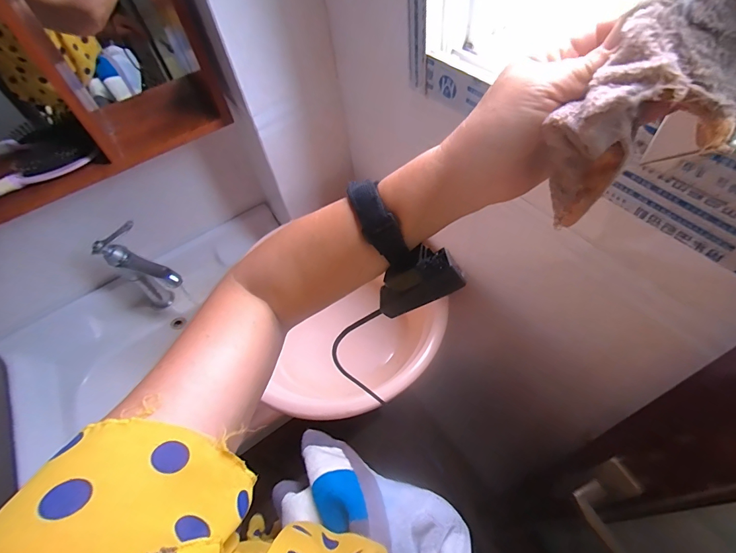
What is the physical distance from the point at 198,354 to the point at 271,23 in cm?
49.5

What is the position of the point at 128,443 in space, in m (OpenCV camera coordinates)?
(-0.126, 0.088, 0.201)

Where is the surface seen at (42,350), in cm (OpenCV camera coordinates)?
(-70.3, 15.9, 82.7)

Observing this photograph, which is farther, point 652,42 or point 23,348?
point 23,348

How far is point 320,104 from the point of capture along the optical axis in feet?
2.163

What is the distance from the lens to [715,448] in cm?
28.2

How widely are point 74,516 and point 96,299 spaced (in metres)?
0.816

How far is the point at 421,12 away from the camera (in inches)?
16.12

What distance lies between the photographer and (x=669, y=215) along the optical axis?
1.011ft

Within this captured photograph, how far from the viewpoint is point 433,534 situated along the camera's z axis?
1.266ft

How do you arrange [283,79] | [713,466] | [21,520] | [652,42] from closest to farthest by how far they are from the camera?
1. [21,520]
2. [652,42]
3. [713,466]
4. [283,79]

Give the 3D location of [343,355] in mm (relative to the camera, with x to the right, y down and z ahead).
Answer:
(-48, 158, 764)

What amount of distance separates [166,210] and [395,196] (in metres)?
0.668

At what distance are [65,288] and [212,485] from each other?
31.04 inches

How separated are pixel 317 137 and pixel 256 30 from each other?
196mm

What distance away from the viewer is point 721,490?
297 millimetres

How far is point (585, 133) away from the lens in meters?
0.209

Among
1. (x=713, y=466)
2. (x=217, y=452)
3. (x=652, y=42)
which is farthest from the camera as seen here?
(x=713, y=466)

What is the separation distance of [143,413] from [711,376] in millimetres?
366

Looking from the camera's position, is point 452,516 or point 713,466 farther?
point 452,516

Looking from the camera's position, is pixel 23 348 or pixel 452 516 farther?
pixel 23 348

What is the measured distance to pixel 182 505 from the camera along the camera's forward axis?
0.200 m

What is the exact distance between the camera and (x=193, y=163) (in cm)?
75.2
